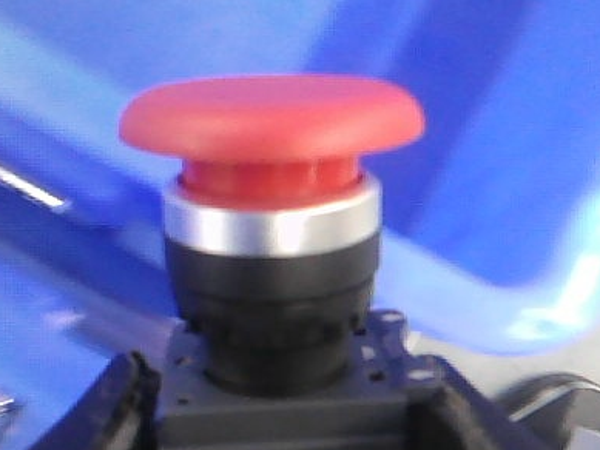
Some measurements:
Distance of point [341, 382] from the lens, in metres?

Estimated at 0.108 metres.

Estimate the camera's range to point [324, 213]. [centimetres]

Looks like 9.6 centimetres.

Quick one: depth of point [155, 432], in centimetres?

Approximately 10.4 centimetres.

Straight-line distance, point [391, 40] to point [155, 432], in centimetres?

Approximately 29.4 centimetres.

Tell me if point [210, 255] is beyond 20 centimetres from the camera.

no

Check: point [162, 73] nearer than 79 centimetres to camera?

yes

